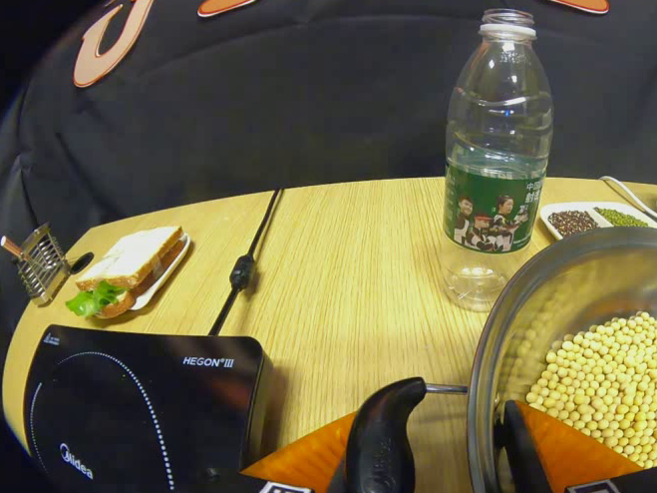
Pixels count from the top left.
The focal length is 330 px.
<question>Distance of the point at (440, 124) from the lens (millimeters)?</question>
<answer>429 millimeters</answer>
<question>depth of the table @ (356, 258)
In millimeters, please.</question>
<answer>295 millimeters</answer>
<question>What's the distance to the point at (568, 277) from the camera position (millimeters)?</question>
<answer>132 millimeters</answer>
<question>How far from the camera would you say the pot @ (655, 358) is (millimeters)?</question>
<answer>110 millimeters</answer>
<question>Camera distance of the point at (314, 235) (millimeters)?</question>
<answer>345 millimeters</answer>
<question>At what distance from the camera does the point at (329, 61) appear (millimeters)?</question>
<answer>394 millimeters</answer>
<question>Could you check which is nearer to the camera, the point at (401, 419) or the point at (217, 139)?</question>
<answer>the point at (401, 419)</answer>
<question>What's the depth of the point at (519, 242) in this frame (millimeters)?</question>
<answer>169 millimeters</answer>
